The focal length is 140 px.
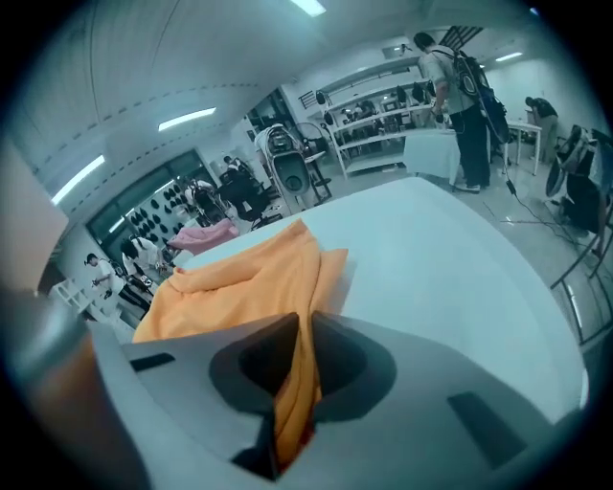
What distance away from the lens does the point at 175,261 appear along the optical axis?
281.8 cm

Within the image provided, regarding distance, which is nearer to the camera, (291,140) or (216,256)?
(216,256)

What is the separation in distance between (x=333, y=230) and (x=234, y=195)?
2101mm

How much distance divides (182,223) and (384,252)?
4.218 meters

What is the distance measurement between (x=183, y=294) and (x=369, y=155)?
3.955m

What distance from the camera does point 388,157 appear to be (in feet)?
7.930

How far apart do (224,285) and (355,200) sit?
267 millimetres

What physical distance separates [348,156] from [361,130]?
1042 millimetres

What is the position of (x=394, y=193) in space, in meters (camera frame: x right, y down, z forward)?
(0.158, -0.088, 0.229)

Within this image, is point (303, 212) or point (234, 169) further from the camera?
point (234, 169)

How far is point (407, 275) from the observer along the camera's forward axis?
0.117 meters

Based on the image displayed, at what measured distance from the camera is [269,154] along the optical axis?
1279mm

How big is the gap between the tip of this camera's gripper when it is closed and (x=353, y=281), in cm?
6.6

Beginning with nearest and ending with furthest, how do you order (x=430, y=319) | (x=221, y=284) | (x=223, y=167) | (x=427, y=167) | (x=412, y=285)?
1. (x=430, y=319)
2. (x=412, y=285)
3. (x=221, y=284)
4. (x=427, y=167)
5. (x=223, y=167)

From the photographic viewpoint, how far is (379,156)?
8.704 ft

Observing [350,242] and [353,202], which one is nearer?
[350,242]

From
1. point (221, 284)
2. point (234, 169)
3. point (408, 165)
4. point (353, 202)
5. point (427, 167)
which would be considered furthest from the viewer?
point (234, 169)

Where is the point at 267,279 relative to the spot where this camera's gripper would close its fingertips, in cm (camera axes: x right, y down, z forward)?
(-3.4, -1.3, 4.3)

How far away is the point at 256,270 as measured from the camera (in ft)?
0.668

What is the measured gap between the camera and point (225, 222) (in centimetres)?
185.2

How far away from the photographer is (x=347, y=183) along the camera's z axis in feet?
8.534

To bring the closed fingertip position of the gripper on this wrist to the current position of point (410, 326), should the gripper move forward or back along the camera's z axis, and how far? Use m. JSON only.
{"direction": "back", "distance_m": 0.021}

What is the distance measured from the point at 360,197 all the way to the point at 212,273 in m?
0.288

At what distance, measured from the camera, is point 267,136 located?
1.233 m

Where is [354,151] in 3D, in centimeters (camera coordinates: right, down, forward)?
(131.7, -246.4, 340.8)

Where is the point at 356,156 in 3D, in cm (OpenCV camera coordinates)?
(131.4, -224.2, 330.3)

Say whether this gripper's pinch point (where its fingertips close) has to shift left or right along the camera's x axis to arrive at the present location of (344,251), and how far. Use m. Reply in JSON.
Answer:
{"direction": "right", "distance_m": 0.047}
